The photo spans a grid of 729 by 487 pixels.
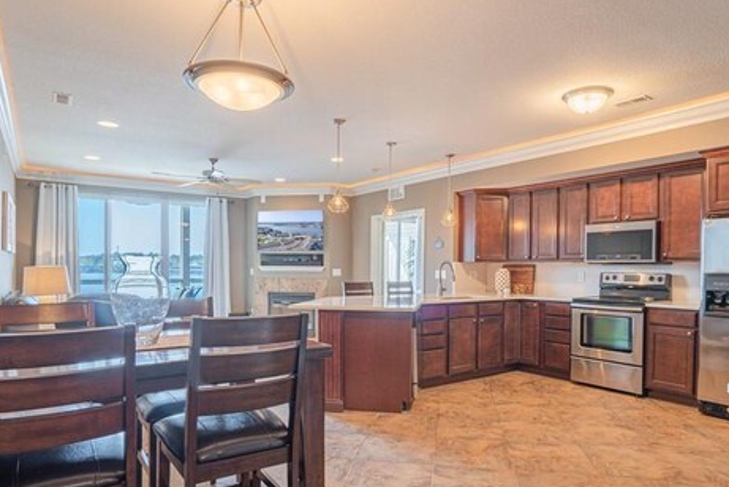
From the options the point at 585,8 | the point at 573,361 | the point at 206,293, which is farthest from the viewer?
the point at 206,293

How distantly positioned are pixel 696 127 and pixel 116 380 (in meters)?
4.71

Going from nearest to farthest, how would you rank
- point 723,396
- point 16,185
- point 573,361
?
point 723,396 → point 573,361 → point 16,185

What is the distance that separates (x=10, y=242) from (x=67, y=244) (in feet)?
6.30

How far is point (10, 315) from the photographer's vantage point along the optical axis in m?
2.44

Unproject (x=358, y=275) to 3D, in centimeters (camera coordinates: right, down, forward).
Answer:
(-10, 58, 825)

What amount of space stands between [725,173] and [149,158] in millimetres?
6299

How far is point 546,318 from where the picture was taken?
5.43 metres

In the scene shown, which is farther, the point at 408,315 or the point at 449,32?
the point at 408,315

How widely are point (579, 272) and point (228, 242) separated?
575cm

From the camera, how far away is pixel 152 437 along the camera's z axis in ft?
6.59

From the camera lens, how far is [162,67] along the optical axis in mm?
3482

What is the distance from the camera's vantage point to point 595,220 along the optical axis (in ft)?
17.5

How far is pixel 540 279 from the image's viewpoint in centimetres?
621

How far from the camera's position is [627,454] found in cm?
312

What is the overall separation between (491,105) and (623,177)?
6.46ft

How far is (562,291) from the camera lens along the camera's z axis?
5.93 meters

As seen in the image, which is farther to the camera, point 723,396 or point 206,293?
point 206,293

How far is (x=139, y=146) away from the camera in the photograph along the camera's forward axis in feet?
18.9

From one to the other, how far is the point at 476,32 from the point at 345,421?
2939 millimetres

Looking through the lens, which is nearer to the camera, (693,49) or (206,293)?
(693,49)

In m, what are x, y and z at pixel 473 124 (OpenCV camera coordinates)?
(1.05, -1.13, 4.72)

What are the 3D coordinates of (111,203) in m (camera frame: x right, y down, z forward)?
(-4.07, -0.62, 7.90)
